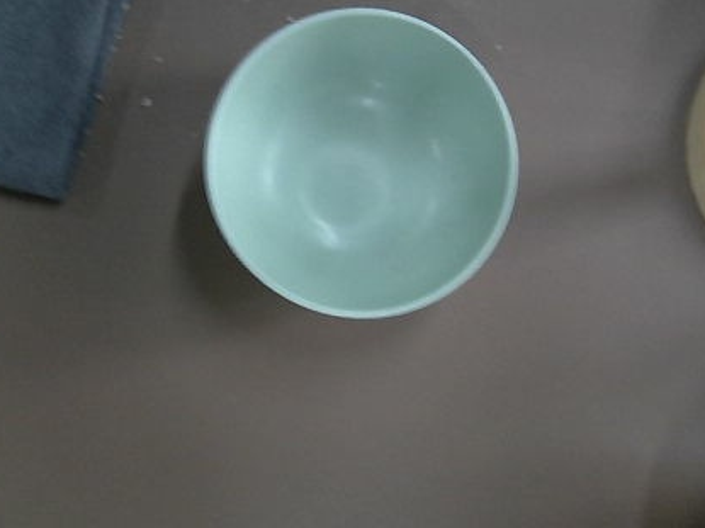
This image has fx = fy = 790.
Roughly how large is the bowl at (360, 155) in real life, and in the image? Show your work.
Actual size ≈ 13.5 cm
Edges: (204, 162), (517, 162)
Size in the image = 517 - 204 = 313 px
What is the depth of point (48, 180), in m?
0.362
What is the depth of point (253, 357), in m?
0.385
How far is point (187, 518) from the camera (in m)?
0.380
